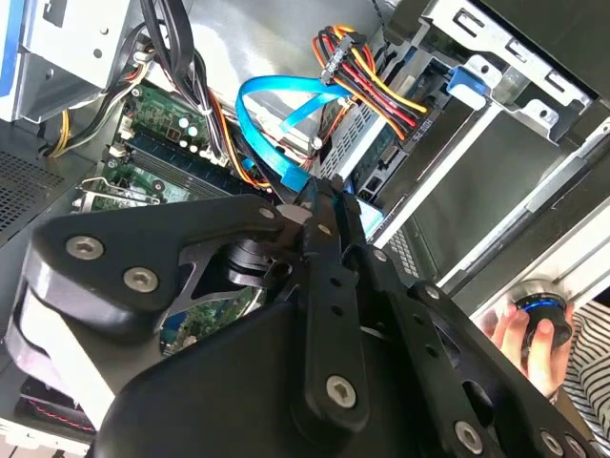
The surface at [403, 130] appears at a camera distance of seventeen centimetres.
The surface at [25, 78] and the surface at [64, 281] sit about fifteen centimetres from each other.
The 3D distance between the surface at [46, 377] and the surface at [577, 360] comes to eighty-five centimetres.
